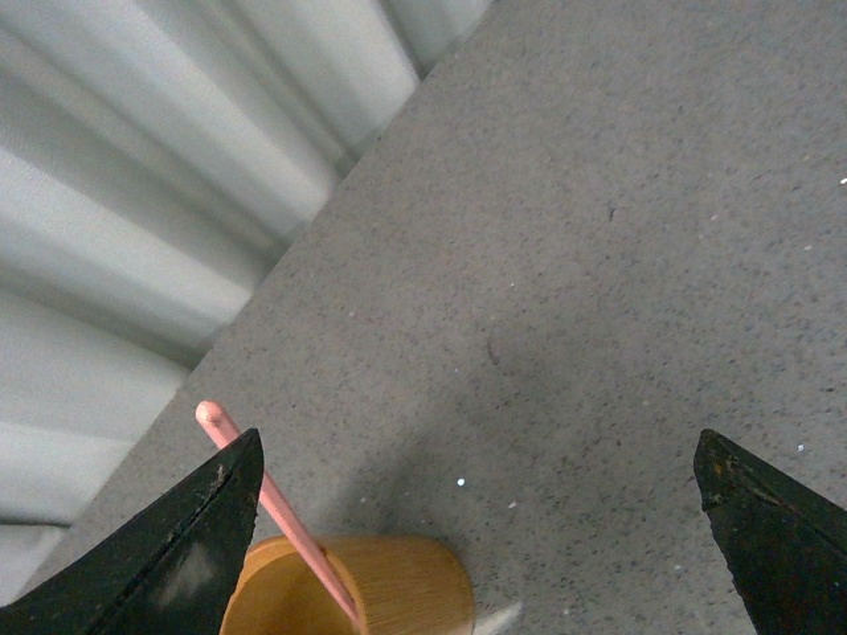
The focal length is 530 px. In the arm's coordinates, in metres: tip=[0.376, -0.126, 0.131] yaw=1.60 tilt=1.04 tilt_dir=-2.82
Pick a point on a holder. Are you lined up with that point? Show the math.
Holder: pixel (397, 590)
Spot straight below the gripper: (619, 530)
Gap right in the picture ≈ -0.086 m
Gap up in the picture ≈ -0.031 m
Picture right, in the arm's axes = (cos(yaw), sin(yaw)) = (cos(1.60), sin(1.60)) = (-0.029, 1.000)
Picture up, in the arm's axes = (-sin(yaw), cos(yaw)) = (-1.000, -0.029)
Move = gap right × picture right + gap up × picture up = -0.086 × (-0.029, 1.000) + (-0.031) × (-1.000, -0.029) = (0.033, -0.085) m
New position = tip + move = (0.376, -0.126) + (0.033, -0.085) = (0.409, -0.211) m
Length of the move = √(0.033² + (-0.085)²) = 0.091 m
Lined up (within 0.02 m)? 0.091 ≥ 0.02, so no
